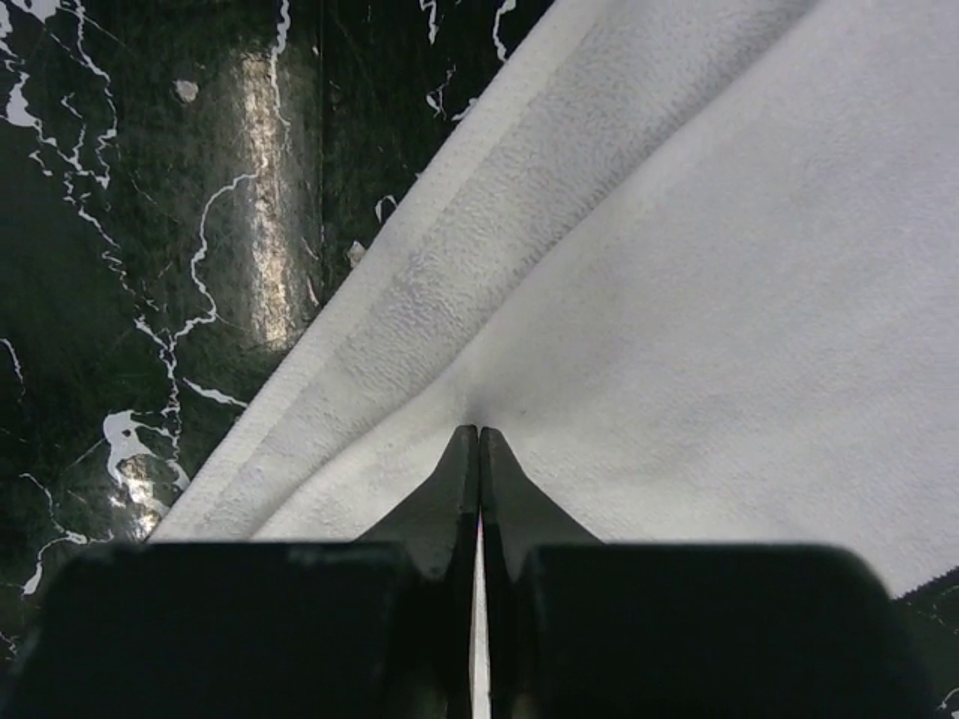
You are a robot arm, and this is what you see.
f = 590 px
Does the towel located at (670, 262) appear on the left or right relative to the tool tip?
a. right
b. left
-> a
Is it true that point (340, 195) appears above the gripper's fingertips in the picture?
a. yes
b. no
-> a
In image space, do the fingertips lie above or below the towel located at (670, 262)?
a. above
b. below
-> b
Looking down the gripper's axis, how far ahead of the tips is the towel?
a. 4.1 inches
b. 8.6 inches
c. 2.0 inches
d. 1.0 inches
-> d
